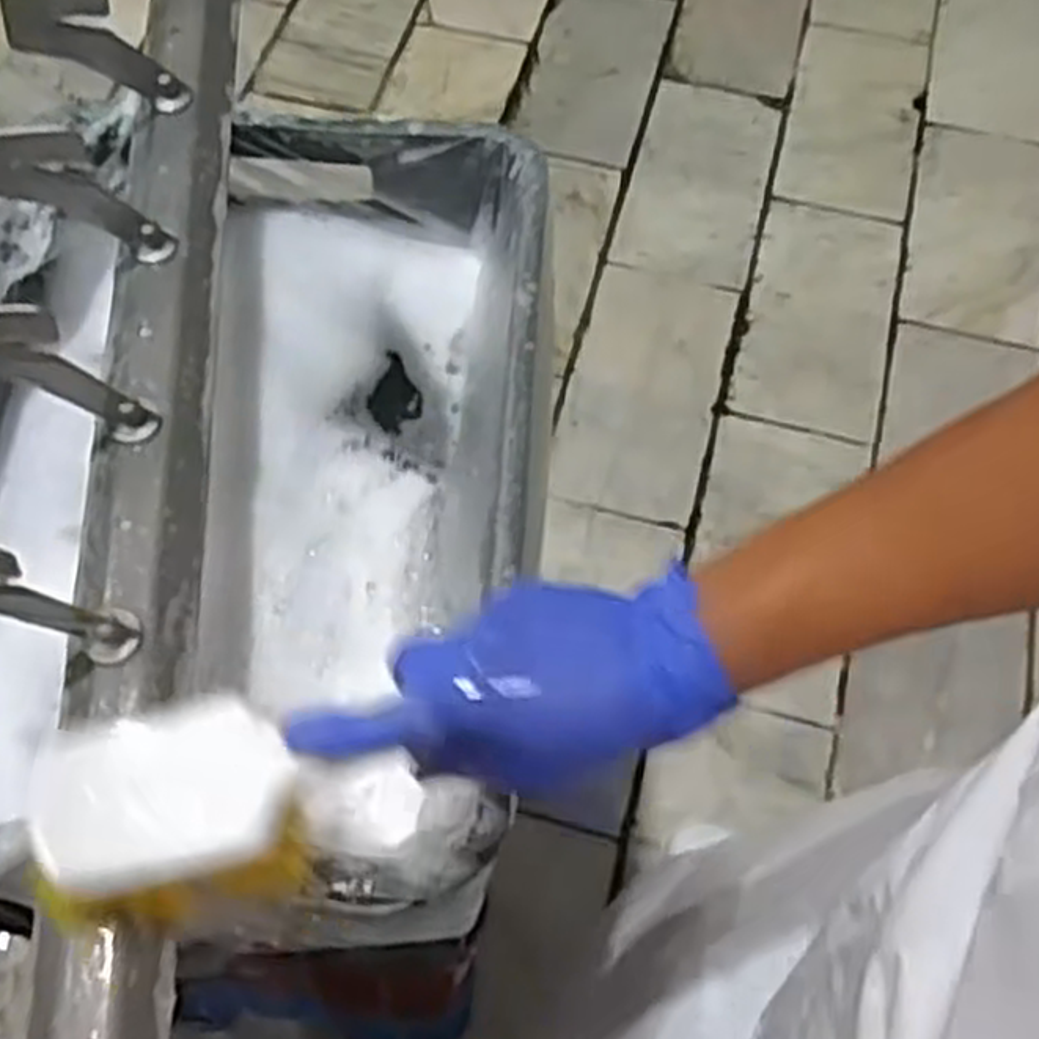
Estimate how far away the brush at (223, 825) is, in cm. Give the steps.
Opposite edges: (28, 843), (411, 756)
Physical span parallel to the image plane ≈ 17.2 cm
Span in the image = √((411 - 28)² + (843 - 756)²) = 393 px
Focal length ≈ 1180 px
Distance from the camera = focal length × physical span / span in the image = 1180 × 17.2 / 393 = 51.6 cm
